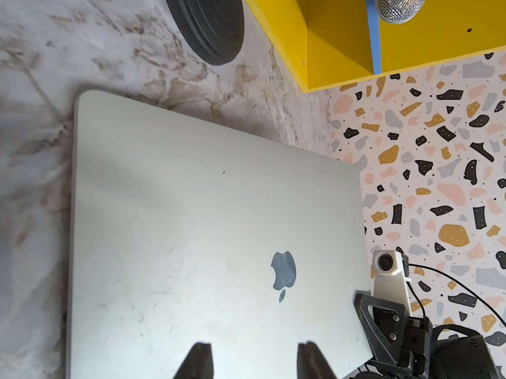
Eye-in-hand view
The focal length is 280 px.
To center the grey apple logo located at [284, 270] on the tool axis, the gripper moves 0.023 m right and 0.072 m down.
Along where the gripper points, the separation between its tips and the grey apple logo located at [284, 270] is 0.127 m.
